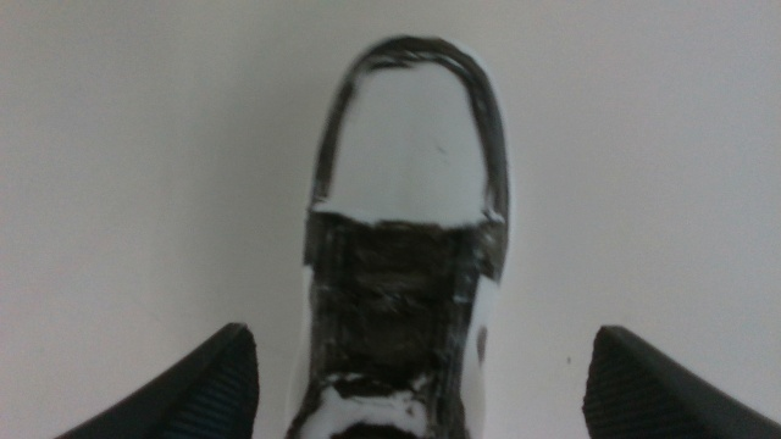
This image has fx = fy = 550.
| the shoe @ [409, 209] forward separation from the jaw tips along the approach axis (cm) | 1.5 |
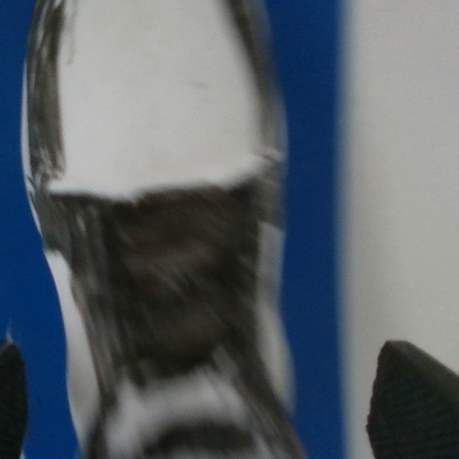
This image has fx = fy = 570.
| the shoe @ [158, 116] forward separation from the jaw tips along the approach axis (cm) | 2.1 |
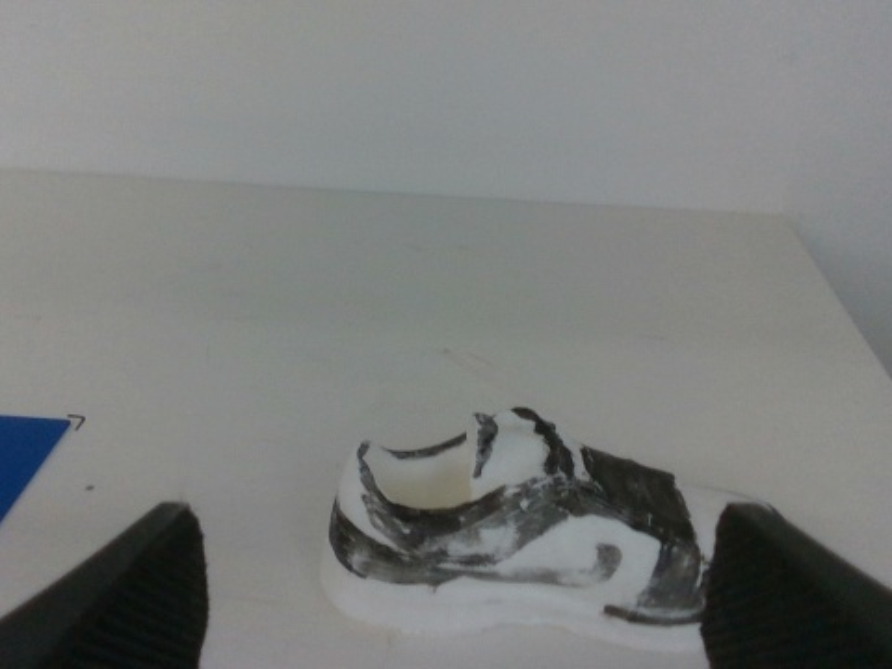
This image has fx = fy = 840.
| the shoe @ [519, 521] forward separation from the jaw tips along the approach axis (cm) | 12.5 |
